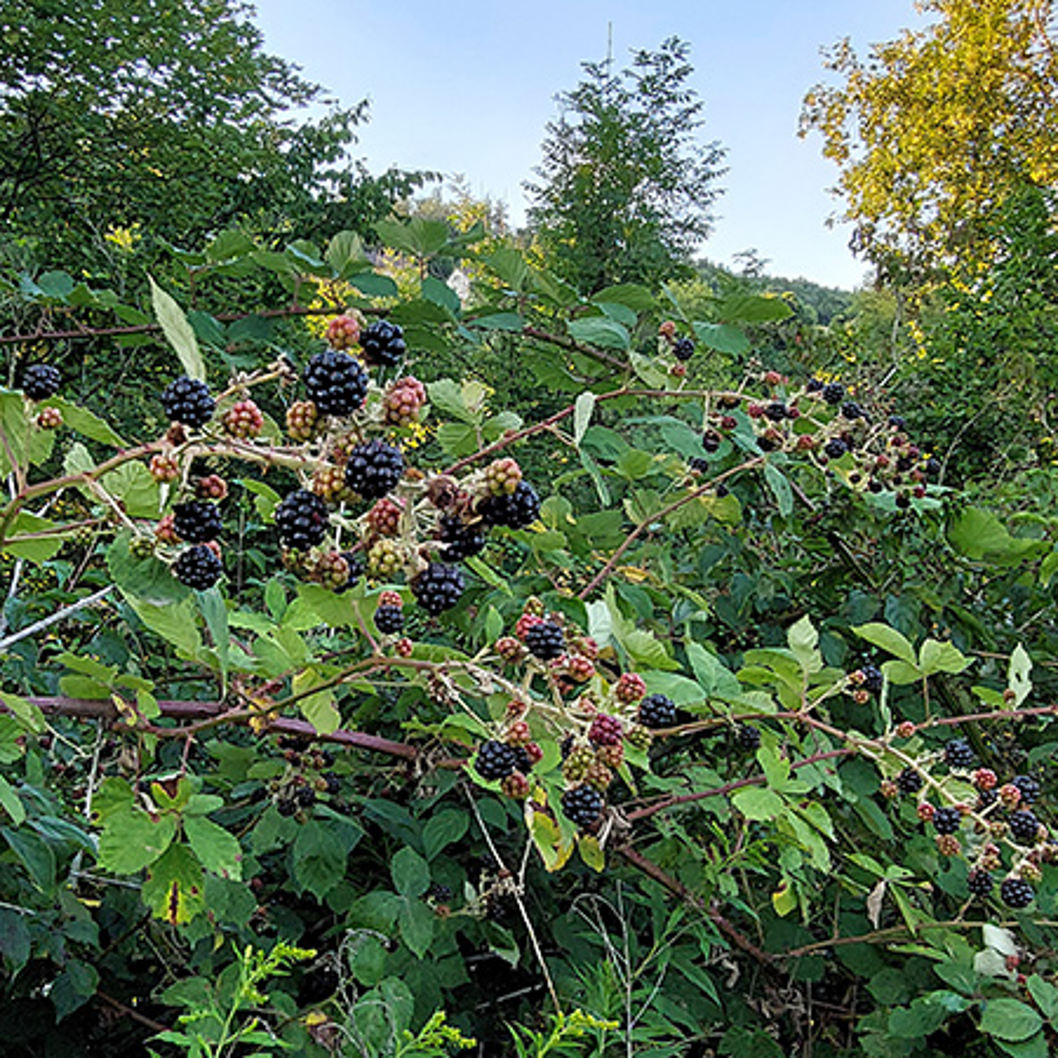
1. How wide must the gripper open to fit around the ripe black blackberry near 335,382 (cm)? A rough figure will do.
2 cm.
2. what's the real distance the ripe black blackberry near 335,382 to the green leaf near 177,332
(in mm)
62 mm.
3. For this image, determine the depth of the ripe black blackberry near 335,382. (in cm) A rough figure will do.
39 cm.
